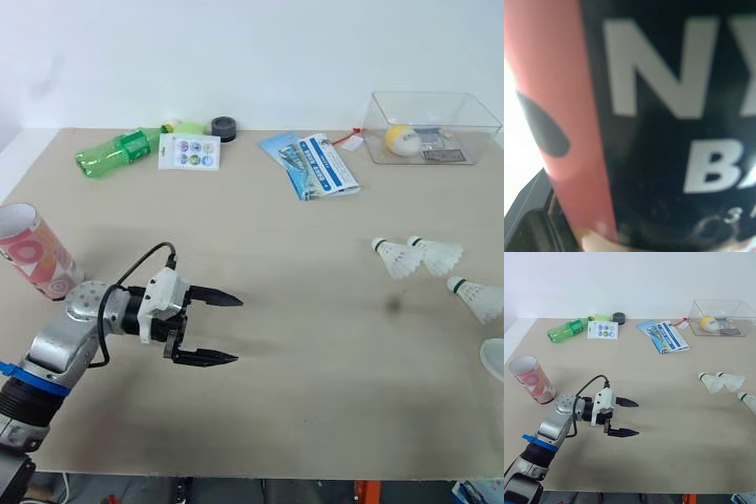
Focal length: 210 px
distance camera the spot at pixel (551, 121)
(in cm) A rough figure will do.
6 cm.
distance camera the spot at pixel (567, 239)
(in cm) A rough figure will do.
7 cm.
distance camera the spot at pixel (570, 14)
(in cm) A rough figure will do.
5 cm.
